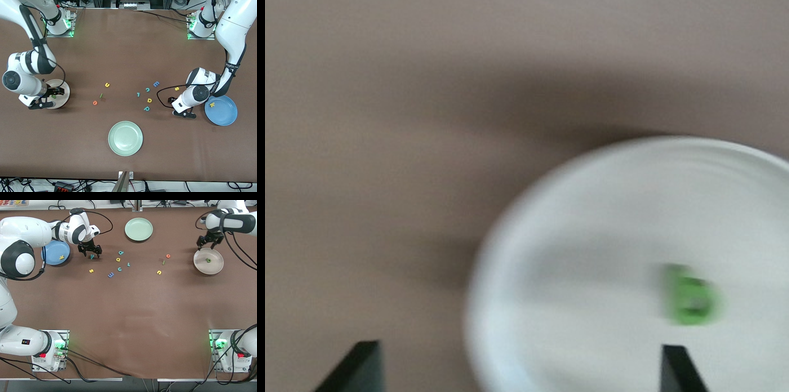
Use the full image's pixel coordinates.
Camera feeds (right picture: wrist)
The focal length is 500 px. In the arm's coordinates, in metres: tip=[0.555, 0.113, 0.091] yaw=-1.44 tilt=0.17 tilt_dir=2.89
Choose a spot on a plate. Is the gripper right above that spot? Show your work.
Plate: at (762, 237)
Where the gripper would land: (546, 243)
Gap right in the picture ≈ 0.107 m
Gap up in the picture ≈ 0.004 m
Picture right, in the arm's axes = (cos(yaw), sin(yaw)) = (cos(-1.44), sin(-1.44)) = (0.130, -0.991)
Picture up, in the arm's axes = (-sin(yaw), cos(yaw)) = (0.991, 0.130)
Move = gap right * picture right + gap up * picture up = 0.107 * (0.130, -0.991) + 0.004 * (0.991, 0.130) = (0.018, -0.106) m
Goal = tip + move = (0.555, 0.113) + (0.018, -0.106) = (0.573, 0.007) m
Length of the move = sqrt(0.018^2 + (-0.106)^2) = 0.108 m
Lined up (within 0.02 m)? 0.108 >= 0.02, so no
